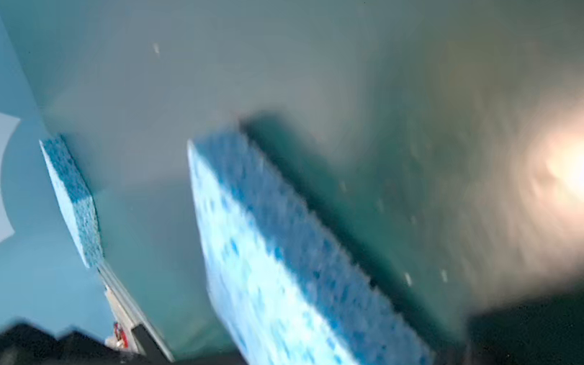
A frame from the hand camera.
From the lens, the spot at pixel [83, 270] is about 789 mm away.
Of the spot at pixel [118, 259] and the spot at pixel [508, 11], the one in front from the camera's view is the spot at pixel [508, 11].
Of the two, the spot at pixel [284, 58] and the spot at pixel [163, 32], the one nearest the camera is the spot at pixel [284, 58].
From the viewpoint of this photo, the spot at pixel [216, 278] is 186 mm away.
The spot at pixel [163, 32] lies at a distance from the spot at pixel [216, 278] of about 80 mm.
